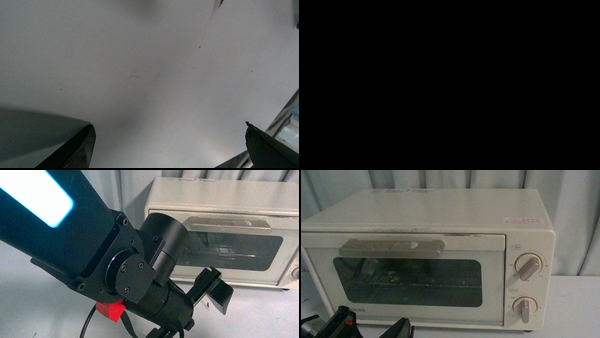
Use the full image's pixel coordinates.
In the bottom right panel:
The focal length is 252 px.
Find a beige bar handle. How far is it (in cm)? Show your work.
Pixel: (393, 247)
Endpoints: (339, 248), (444, 249)
Size in the image = √((444 - 339)² + (249 - 248)²) = 105 px
Physical size ≈ 13.4 cm
Depth = focal length × physical size / size in the image = 252 × 13.4 / 105 = 32.2 cm
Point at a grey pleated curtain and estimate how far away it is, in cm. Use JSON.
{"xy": [582, 185], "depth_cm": 47.8}
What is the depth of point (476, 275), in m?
0.36
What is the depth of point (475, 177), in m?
0.47
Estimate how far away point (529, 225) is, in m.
0.32
